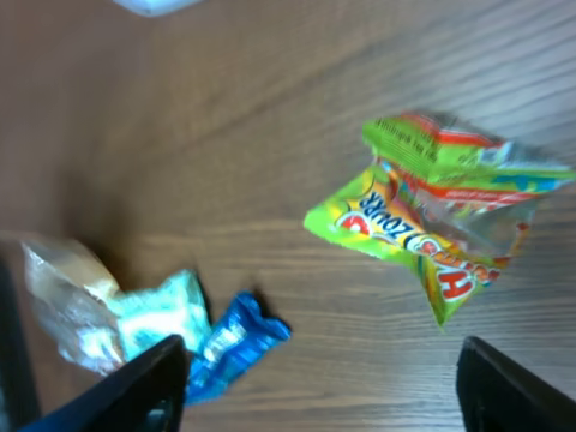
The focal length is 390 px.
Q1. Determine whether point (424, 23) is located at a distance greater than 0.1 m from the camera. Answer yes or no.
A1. yes

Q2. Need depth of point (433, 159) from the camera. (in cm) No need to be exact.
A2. about 25 cm

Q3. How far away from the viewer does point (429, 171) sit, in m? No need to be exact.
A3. about 0.25 m

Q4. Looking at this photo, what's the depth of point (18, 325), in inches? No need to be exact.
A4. about 24 in

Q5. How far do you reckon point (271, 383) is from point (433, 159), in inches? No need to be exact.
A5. about 10 in

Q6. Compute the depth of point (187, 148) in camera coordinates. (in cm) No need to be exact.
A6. about 39 cm

